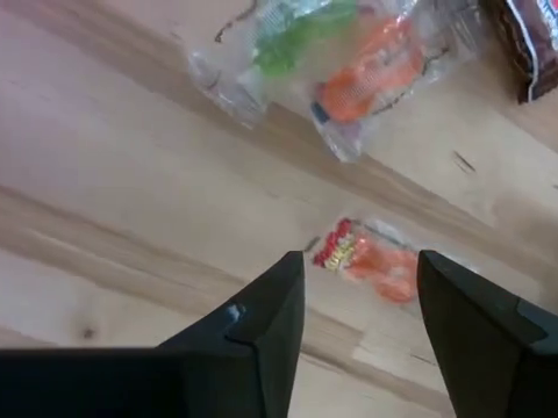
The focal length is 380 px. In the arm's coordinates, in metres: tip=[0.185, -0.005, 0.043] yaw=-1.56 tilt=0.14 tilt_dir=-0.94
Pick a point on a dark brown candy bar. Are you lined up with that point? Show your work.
Dark brown candy bar: at (552, 30)
Spot straight below the gripper: (343, 213)
Gap right in the image ≈ 0.073 m
Gap up in the image ≈ 0.072 m
Image right, in the arm's axes = (cos(yaw), sin(yaw)) = (cos(-1.56), sin(-1.56)) = (0.011, -1.000)
Image up, in the arm's axes = (-sin(yaw), cos(yaw)) = (1.000, 0.011)
Move = gap right * image right + gap up * image up = 0.073 * (0.011, -1.000) + 0.072 * (1.000, 0.011) = (0.073, -0.072) m
Goal = tip + move = (0.185, -0.005) + (0.073, -0.072) = (0.258, -0.077) m
Length of the move = sqrt(0.073^2 + (-0.072)^2) = 0.103 m
Lined up (within 0.02 m)? 0.103 >= 0.02, so no
